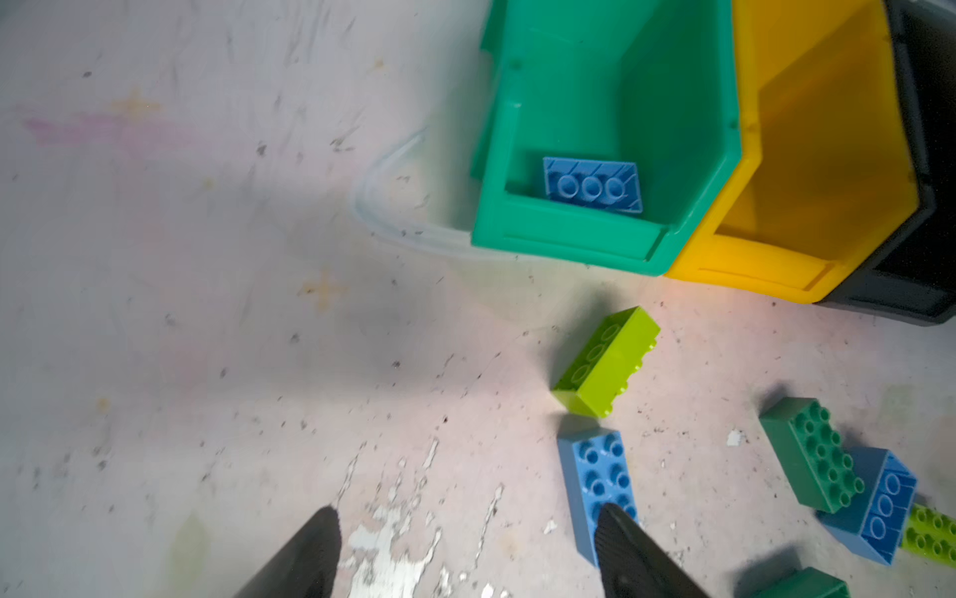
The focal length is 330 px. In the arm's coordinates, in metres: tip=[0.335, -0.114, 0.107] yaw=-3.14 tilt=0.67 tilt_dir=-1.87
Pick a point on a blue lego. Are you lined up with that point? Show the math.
Blue lego: pixel (589, 451)
Going straight down, the gripper lands at: (421, 454)
Gap right in the picture ≈ 0.091 m
Gap up in the picture ≈ 0.001 m
Picture right, in the arm's axes = (cos(yaw), sin(yaw)) = (cos(-3.14), sin(-3.14)) = (-1.000, -0.002)
Picture up, in the arm's axes = (-sin(yaw), cos(yaw)) = (0.002, -1.000)
Move = gap right × picture right + gap up × picture up = 0.091 × (-1.000, -0.002) + 0.001 × (0.002, -1.000) = (-0.091, -0.001) m
Goal = tip + move = (0.335, -0.114) + (-0.091, -0.001) = (0.244, -0.115) m
Length of the move = √((-0.091)² + (-0.001)²) = 0.091 m
Lined up (within 0.02 m)? 0.091 ≥ 0.02, so no
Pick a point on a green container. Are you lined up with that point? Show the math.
Green container: pixel (615, 77)
Going straight down, the gripper lands at: (421, 454)
Gap right in the picture ≈ 0.137 m
Gap up in the picture ≈ 0.245 m
Picture right, in the arm's axes = (cos(yaw), sin(yaw)) = (cos(-3.14), sin(-3.14)) = (-1.000, -0.002)
Picture up, in the arm's axes = (-sin(yaw), cos(yaw)) = (0.002, -1.000)
Move = gap right × picture right + gap up × picture up = 0.137 × (-1.000, -0.002) + 0.245 × (0.002, -1.000) = (-0.137, -0.245) m
Goal = tip + move = (0.335, -0.114) + (-0.137, -0.245) = (0.198, -0.359) m
Length of the move = √((-0.137)² + (-0.245)²) = 0.281 m
Lined up (within 0.02 m)? 0.281 ≥ 0.02, so no
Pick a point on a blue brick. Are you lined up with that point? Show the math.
Blue brick: pixel (592, 183)
Going straight down, the gripper lands at: (421, 454)
Gap right in the picture ≈ 0.101 m
Gap up in the picture ≈ 0.151 m
Picture right, in the arm's axes = (cos(yaw), sin(yaw)) = (cos(-3.14), sin(-3.14)) = (-1.000, -0.002)
Picture up, in the arm's axes = (-sin(yaw), cos(yaw)) = (0.002, -1.000)
Move = gap right × picture right + gap up × picture up = 0.101 × (-1.000, -0.002) + 0.151 × (0.002, -1.000) = (-0.101, -0.151) m
Goal = tip + move = (0.335, -0.114) + (-0.101, -0.151) = (0.234, -0.265) m
Length of the move = √((-0.101)² + (-0.151)²) = 0.182 m
Lined up (within 0.02 m)? 0.182 ≥ 0.02, so no
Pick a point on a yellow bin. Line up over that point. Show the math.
Yellow bin: pixel (808, 208)
Going straight down, the gripper lands at: (421, 454)
Gap right in the picture ≈ 0.257 m
Gap up in the picture ≈ 0.147 m
Picture right, in the arm's axes = (cos(yaw), sin(yaw)) = (cos(-3.14), sin(-3.14)) = (-1.000, -0.002)
Picture up, in the arm's axes = (-sin(yaw), cos(yaw)) = (0.002, -1.000)
Move = gap right × picture right + gap up × picture up = 0.257 × (-1.000, -0.002) + 0.147 × (0.002, -1.000) = (-0.257, -0.148) m
Goal = tip + move = (0.335, -0.114) + (-0.257, -0.148) = (0.078, -0.262) m
Length of the move = √((-0.257)² + (-0.148)²) = 0.297 m
Lined up before the move (within 0.02 m)? 0.297 ≥ 0.02, so no
